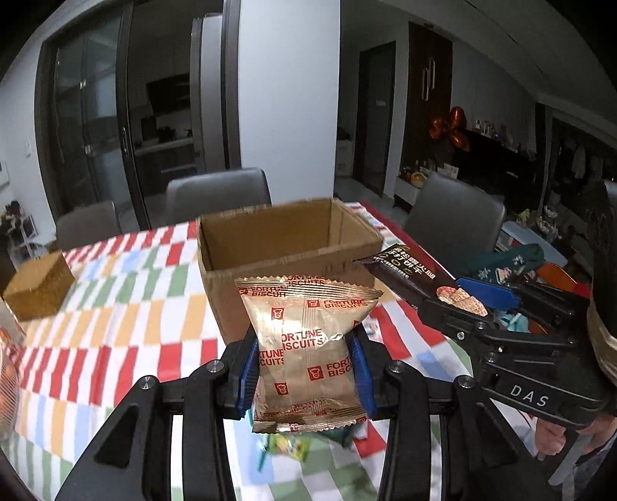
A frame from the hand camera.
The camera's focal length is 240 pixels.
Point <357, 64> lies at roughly 2.55m from the camera.
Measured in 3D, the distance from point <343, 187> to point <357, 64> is 1.99m.
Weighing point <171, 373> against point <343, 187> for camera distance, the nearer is point <171, 373>.
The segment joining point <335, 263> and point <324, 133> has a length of 1.30m.
